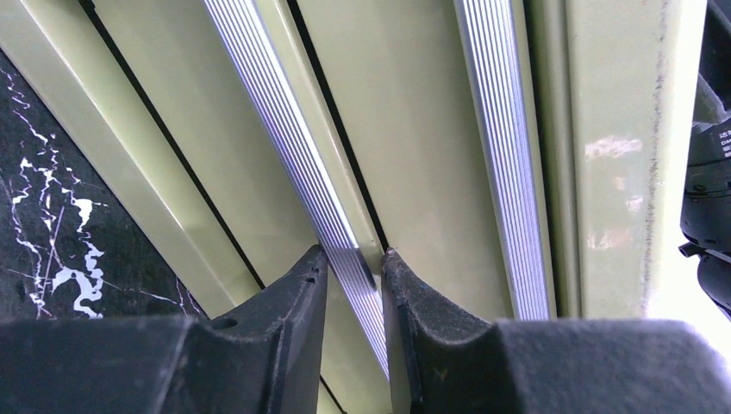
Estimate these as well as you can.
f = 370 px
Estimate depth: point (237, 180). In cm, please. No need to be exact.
14

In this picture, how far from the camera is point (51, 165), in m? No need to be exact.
0.11

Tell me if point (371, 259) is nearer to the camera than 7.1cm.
No.

